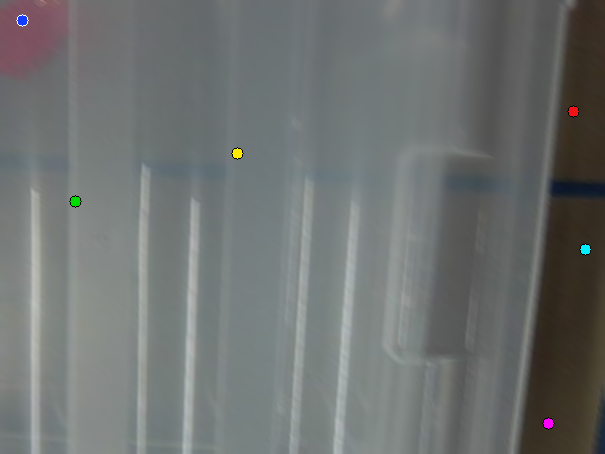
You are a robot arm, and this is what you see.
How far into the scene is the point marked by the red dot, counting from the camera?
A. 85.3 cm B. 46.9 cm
B. 46.9 cm
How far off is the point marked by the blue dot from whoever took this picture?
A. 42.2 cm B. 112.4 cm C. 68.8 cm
A. 42.2 cm
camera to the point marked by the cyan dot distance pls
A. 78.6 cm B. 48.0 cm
B. 48.0 cm
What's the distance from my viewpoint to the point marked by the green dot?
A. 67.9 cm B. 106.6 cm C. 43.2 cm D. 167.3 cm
C. 43.2 cm
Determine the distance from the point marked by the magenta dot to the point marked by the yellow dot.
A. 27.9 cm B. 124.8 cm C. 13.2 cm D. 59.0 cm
A. 27.9 cm
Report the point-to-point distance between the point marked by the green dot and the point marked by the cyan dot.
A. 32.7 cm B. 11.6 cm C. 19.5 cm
A. 32.7 cm
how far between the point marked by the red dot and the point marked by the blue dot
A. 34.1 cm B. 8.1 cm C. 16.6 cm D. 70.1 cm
A. 34.1 cm
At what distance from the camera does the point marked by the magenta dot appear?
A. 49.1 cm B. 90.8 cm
A. 49.1 cm
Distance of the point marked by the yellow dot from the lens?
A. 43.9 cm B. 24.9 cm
A. 43.9 cm
